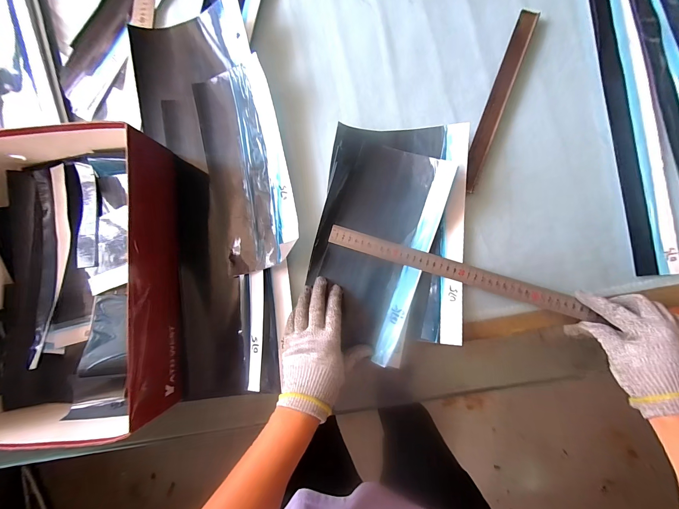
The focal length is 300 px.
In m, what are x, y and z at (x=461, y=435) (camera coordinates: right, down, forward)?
(0.468, 0.693, 1.131)

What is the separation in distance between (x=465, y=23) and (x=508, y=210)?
305 millimetres

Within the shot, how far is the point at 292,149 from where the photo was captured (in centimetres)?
46.1

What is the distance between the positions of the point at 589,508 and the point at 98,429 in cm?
161.2

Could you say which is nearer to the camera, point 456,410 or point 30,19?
point 30,19

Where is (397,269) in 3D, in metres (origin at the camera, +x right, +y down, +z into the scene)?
(0.086, 0.022, 0.435)

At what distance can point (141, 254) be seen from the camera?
391 mm

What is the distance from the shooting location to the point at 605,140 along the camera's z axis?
0.424 metres

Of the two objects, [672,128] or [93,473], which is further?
[93,473]

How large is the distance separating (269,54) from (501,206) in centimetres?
44.4

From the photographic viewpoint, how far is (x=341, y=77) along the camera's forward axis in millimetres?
486

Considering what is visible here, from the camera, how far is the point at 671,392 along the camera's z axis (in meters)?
0.313

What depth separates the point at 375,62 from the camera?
481 millimetres

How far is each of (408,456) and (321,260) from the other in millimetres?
429

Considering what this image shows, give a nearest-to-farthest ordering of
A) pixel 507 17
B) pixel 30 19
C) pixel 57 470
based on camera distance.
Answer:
pixel 507 17, pixel 30 19, pixel 57 470

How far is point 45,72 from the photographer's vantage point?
0.532 metres

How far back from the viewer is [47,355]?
0.430m

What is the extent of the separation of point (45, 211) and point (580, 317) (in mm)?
815

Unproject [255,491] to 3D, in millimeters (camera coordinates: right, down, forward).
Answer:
(-86, 241, 300)

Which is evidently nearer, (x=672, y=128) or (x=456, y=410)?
(x=672, y=128)

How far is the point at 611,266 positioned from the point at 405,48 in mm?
449

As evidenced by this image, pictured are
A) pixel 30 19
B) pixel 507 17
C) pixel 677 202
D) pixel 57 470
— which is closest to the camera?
pixel 677 202

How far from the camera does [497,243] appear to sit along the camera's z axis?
0.437 metres
